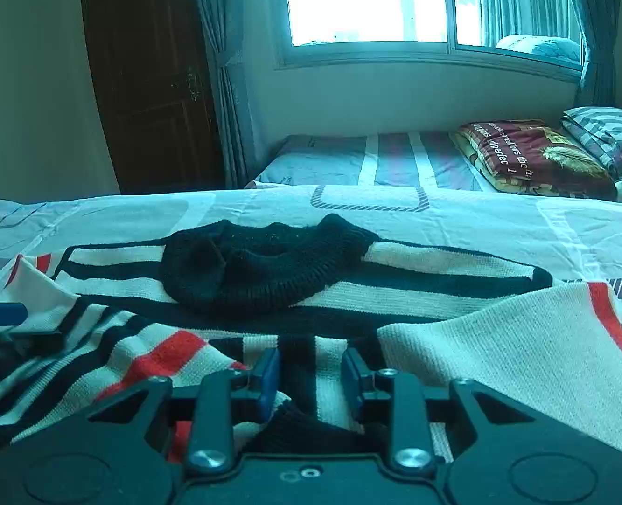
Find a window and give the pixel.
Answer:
(367, 3)

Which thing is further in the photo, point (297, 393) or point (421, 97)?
point (421, 97)

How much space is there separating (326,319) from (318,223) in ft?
0.32

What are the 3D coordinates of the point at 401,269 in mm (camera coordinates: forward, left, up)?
(216, -58, -11)

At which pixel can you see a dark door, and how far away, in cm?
(152, 77), 162.7 cm

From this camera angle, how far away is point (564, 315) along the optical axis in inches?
5.64

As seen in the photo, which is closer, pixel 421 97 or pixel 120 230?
pixel 120 230

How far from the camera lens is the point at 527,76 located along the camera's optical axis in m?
1.34

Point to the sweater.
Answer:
(483, 348)

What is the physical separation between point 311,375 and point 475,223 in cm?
19.8

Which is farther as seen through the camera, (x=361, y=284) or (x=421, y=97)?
(x=421, y=97)

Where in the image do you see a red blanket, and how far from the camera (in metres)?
(530, 152), 0.967 metres

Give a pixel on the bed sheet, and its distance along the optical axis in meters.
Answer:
[414,212], 0.288 meters

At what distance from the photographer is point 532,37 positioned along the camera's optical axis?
156.4 cm

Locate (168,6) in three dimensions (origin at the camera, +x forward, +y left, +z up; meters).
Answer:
(1.391, 0.763, 1.336)

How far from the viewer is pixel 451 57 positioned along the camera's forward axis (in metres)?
1.40

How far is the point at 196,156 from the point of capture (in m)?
1.86

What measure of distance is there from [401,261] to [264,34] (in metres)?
1.68

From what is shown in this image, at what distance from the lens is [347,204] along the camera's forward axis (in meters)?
0.31

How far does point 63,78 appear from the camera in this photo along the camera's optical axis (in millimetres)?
1453

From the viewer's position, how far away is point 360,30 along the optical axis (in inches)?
59.15

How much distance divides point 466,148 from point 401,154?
0.902ft
